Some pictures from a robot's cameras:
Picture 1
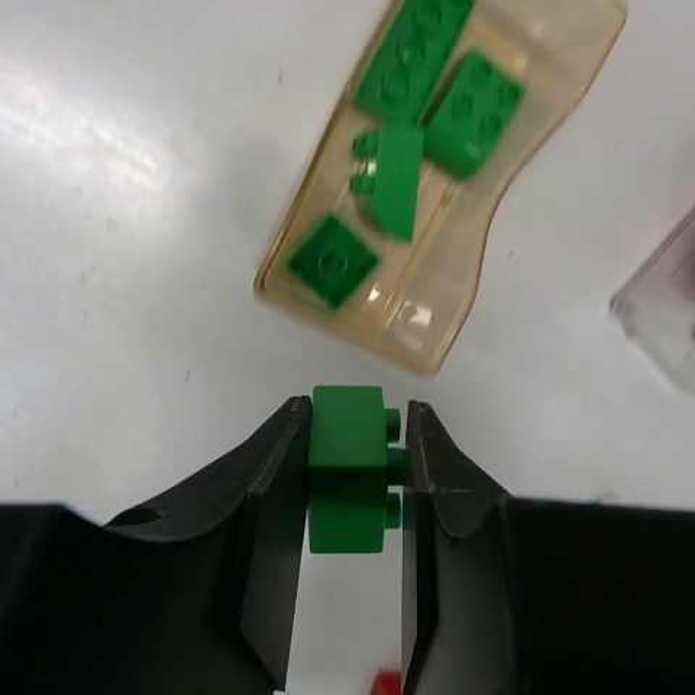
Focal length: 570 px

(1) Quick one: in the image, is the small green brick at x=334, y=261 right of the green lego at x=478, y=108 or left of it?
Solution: Left.
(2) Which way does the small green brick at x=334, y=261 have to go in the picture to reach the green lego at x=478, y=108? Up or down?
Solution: Up.
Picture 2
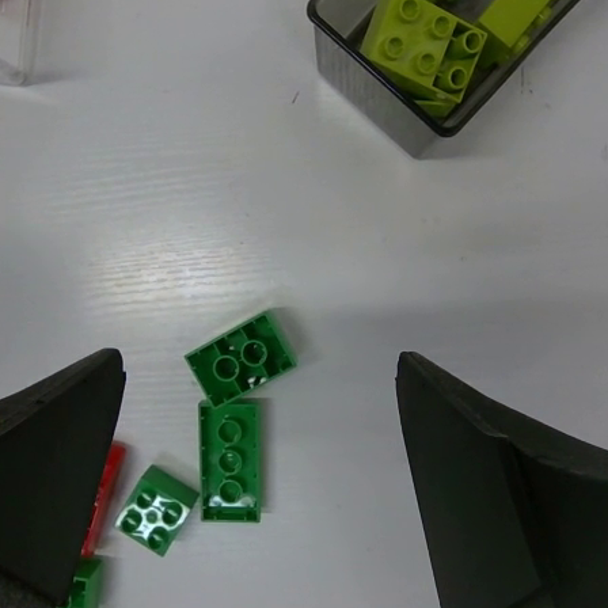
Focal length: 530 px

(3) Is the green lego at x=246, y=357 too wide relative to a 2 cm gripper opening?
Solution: Yes.
